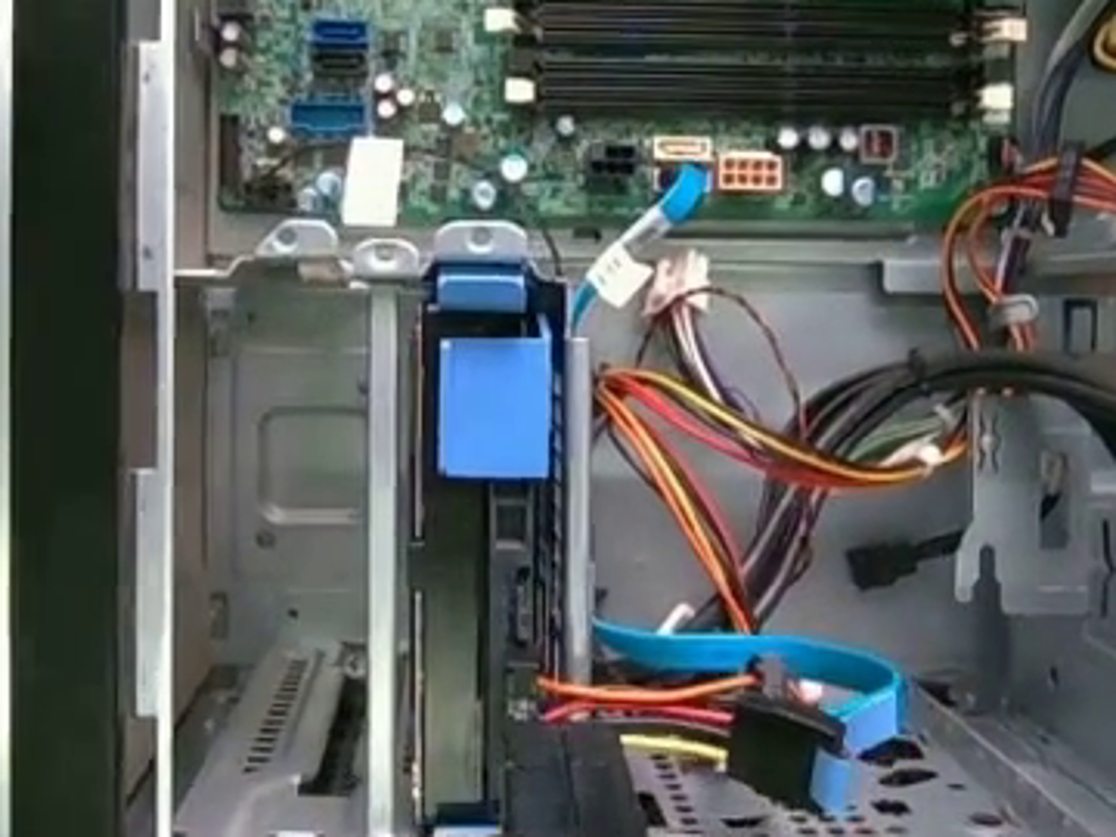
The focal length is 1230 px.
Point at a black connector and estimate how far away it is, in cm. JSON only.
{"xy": [782, 739], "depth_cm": 18.5}
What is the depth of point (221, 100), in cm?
36.9
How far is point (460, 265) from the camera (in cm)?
23.1
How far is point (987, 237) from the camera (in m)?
0.374
